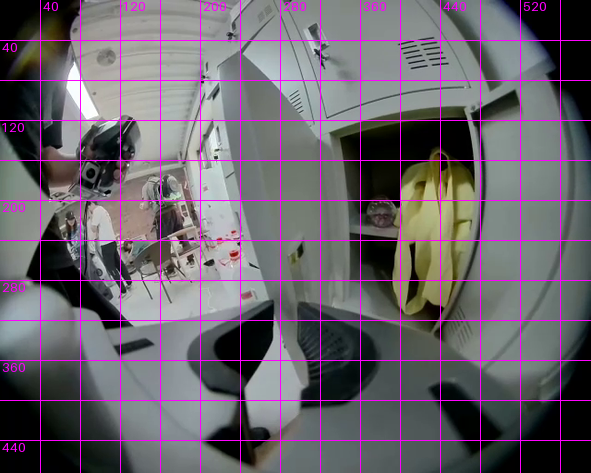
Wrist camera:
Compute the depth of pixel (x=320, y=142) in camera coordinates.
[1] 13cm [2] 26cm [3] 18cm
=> 2
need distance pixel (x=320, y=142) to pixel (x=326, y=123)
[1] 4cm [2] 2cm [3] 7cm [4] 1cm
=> 1
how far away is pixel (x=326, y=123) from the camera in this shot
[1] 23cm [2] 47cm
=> 1
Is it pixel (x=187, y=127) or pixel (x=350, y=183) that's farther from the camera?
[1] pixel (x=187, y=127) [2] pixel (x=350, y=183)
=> 1
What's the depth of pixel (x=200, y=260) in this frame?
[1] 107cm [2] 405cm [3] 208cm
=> 3
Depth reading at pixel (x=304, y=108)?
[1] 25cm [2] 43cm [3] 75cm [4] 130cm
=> 1
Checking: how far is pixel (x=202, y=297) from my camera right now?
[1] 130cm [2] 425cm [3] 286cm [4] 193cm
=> 1
